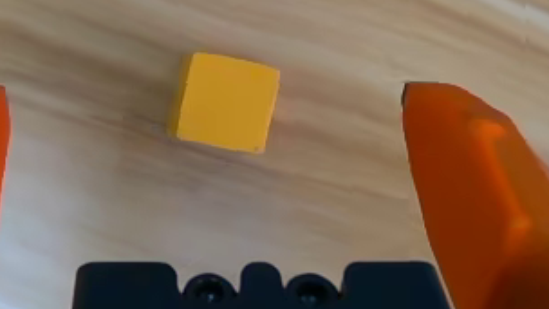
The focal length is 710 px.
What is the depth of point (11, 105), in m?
0.334
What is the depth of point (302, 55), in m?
0.351
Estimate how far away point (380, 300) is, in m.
0.079
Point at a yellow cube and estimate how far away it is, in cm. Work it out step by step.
Pixel: (224, 100)
Edges: (178, 92), (271, 113)
Size in the image = sqrt((271 - 178)**2 + (113 - 92)**2) = 95 px
True size ~ 4.2 cm
Distance = focal length * true size / size in the image = 710 * 4.2 / 95 = 31.4 cm
